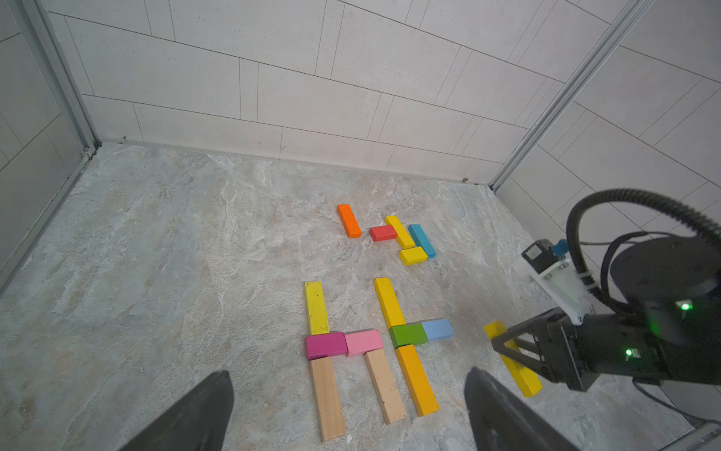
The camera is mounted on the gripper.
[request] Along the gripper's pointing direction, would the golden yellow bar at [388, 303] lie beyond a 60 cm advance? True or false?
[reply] False
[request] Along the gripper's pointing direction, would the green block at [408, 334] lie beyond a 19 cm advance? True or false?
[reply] True
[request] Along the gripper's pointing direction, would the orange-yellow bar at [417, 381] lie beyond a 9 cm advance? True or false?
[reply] True
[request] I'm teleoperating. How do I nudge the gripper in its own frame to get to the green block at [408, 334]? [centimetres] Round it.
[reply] Measured from the fingertips in the gripper frame, the green block at [408, 334] lies 10 cm to the right, 24 cm down and 24 cm forward.
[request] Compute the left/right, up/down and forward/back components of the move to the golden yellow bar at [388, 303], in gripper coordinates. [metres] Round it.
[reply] The hand-frame displacement from the fingertips to the golden yellow bar at [388, 303] is 0.07 m to the right, 0.21 m down and 0.29 m forward.
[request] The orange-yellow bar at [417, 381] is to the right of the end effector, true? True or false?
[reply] True
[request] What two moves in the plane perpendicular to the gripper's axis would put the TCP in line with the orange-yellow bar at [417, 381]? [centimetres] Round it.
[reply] The in-plane displacement from the gripper axis to the orange-yellow bar at [417, 381] amounts to 10 cm to the right and 26 cm down.
